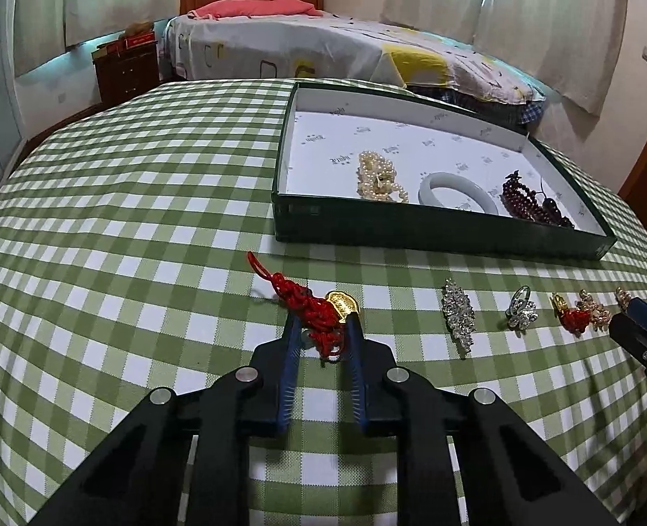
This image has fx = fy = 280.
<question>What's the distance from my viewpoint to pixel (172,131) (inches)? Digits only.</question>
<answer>9.5</answer>
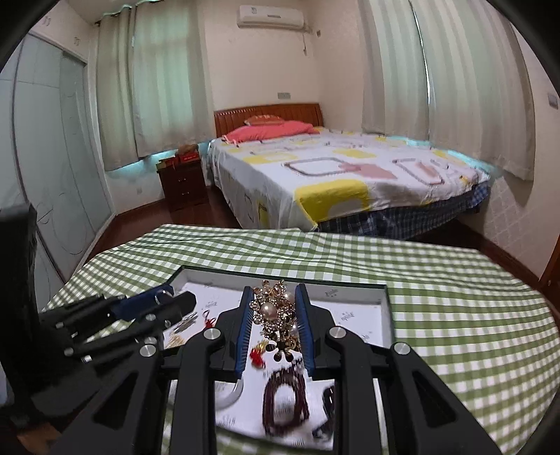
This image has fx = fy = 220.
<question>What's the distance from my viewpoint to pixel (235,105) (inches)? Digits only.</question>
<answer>82.5</answer>
